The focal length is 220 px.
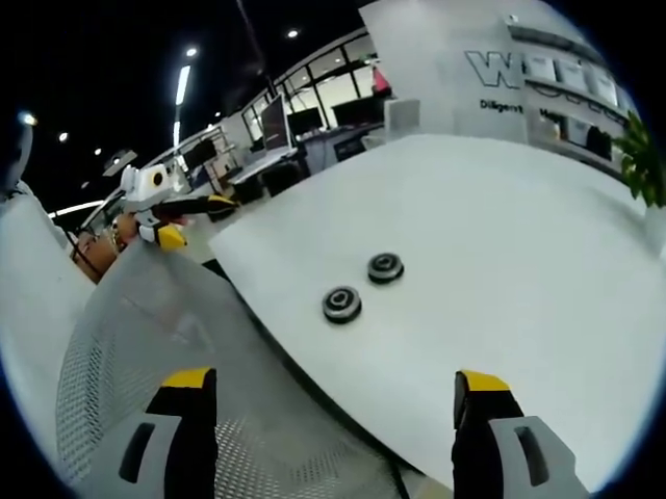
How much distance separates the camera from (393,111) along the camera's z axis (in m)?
1.37

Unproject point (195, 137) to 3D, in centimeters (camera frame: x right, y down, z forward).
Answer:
(-339.8, -307.7, 384.5)

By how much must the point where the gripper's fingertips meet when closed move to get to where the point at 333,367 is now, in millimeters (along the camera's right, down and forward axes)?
(-6, 36, 69)

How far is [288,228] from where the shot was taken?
1.519 feet

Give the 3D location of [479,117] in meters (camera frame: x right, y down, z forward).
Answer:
(0.813, -0.835, 0.837)

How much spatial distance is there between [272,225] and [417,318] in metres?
0.41

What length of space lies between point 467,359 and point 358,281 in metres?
0.16

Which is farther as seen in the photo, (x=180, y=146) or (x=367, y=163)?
(x=180, y=146)

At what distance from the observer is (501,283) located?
201mm

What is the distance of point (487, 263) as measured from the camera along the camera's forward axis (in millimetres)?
230

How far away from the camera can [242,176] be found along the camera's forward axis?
27.27 inches

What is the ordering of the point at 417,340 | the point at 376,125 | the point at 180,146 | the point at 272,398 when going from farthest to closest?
1. the point at 180,146
2. the point at 376,125
3. the point at 417,340
4. the point at 272,398

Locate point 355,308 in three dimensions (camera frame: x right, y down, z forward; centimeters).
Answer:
(2.0, 4.5, 22.3)

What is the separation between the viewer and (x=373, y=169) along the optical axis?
0.63 metres

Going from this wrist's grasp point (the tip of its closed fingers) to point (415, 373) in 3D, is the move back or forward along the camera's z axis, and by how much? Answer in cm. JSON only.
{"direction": "forward", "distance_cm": 4.0}

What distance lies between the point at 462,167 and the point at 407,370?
56.2 centimetres

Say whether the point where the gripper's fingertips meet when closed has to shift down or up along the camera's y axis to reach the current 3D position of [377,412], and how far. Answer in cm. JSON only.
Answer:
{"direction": "down", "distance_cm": 5.9}

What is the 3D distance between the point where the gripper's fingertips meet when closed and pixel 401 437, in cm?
8.5

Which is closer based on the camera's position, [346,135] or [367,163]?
[367,163]

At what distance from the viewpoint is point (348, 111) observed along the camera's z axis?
2952 millimetres

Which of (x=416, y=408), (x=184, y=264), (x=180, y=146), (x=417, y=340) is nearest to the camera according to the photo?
(x=416, y=408)

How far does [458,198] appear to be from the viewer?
1.215 ft

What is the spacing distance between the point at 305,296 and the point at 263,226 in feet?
1.01

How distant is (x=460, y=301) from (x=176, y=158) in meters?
5.98

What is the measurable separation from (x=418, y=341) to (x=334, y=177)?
0.61 meters

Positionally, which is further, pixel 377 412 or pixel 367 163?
pixel 367 163

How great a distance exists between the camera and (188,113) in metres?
3.00
